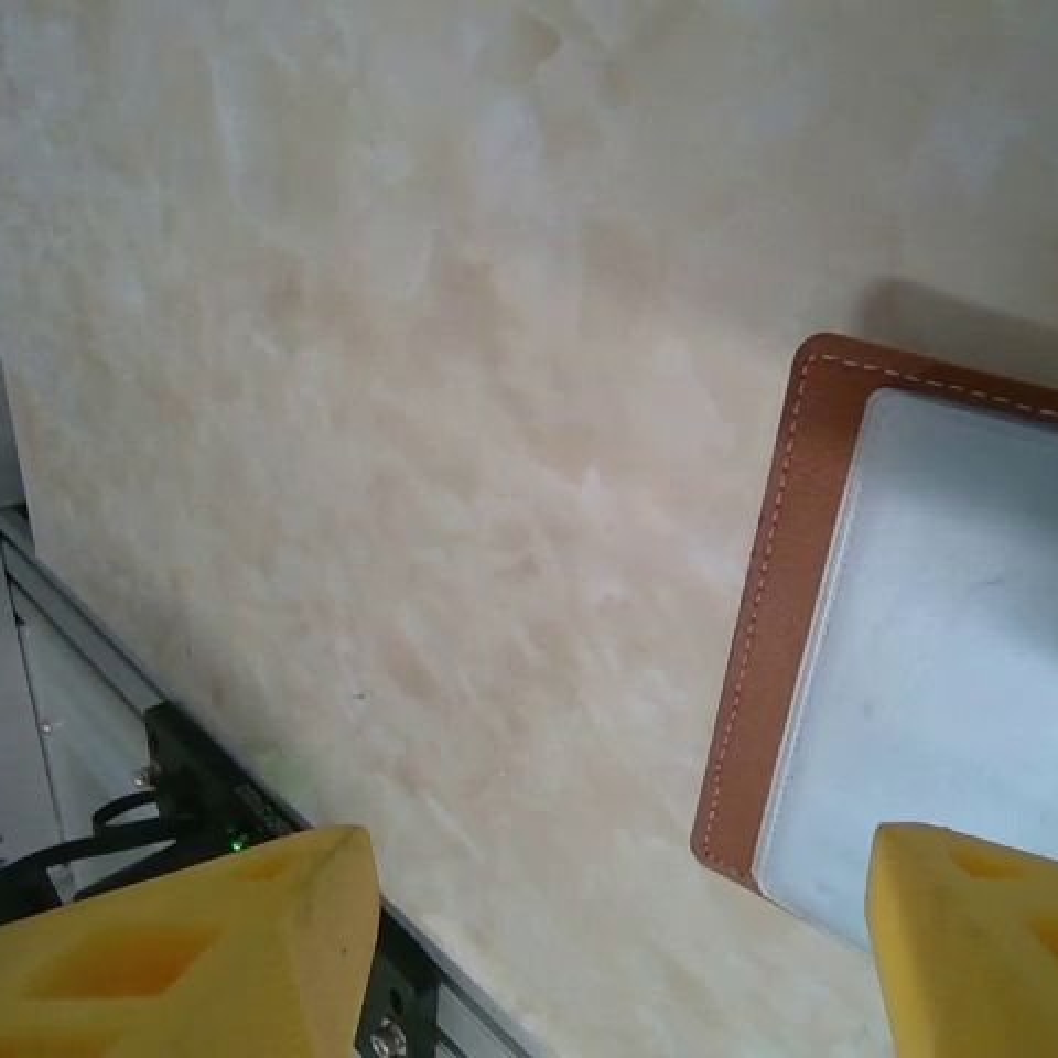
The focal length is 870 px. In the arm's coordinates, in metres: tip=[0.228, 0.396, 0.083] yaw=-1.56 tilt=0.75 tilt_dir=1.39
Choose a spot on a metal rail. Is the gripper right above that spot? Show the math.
Metal rail: at (157, 752)
Where the gripper would land: (866, 682)
Error right in the picture ≈ -0.337 m
Error up in the picture ≈ -0.152 m
Picture right, in the arm's axes = (cos(yaw), sin(yaw)) = (cos(-1.56), sin(-1.56)) = (0.011, -1.000)
Picture up, in the arm's axes = (-sin(yaw), cos(yaw)) = (1.000, 0.011)
Move = error right × picture right + error up × picture up = -0.337 × (0.011, -1.000) + (-0.152) × (1.000, 0.011) = (-0.156, 0.335) m
Target = tip + move = (0.228, 0.396) + (-0.156, 0.335) = (0.072, 0.731) m
Distance to move = √((-0.156)² + 0.335²) = 0.370 m
Lined up (within 0.02 m)? 0.370 ≥ 0.02, so no
